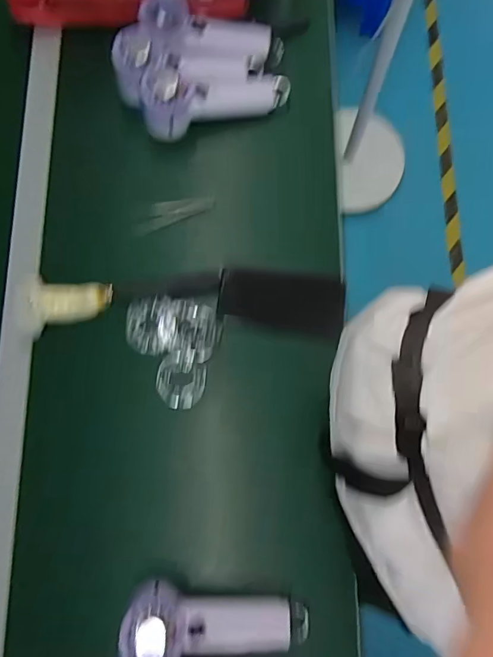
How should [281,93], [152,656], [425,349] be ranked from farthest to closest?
[281,93], [152,656], [425,349]

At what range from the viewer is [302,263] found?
2.683ft

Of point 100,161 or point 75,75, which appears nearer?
point 75,75

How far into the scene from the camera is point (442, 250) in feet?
4.76

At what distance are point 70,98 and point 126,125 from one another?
0.09m

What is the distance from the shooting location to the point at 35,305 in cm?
54.6

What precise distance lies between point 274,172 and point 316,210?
0.10 metres

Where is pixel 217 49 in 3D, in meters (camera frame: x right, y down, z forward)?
(-0.040, -0.384, 0.619)

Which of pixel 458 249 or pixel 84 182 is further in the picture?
pixel 458 249

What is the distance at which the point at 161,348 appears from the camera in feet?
1.83

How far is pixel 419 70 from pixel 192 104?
50.05 inches

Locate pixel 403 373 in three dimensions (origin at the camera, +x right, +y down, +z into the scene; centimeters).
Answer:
(11.6, 3.4, 33.5)

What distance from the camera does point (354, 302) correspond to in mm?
1425

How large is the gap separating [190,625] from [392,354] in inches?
13.92

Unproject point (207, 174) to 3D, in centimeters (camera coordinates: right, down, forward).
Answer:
(-6.4, -25.5, 74.4)

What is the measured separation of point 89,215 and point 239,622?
2.042 feet

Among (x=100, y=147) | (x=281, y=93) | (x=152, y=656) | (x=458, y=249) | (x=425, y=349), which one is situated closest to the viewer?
(x=425, y=349)

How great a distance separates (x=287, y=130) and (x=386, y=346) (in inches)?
18.70

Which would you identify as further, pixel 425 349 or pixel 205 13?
pixel 205 13

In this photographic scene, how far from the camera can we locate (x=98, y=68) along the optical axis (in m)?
0.67

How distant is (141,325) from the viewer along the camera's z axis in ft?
1.85

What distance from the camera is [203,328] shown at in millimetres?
565

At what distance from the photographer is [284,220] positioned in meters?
0.79
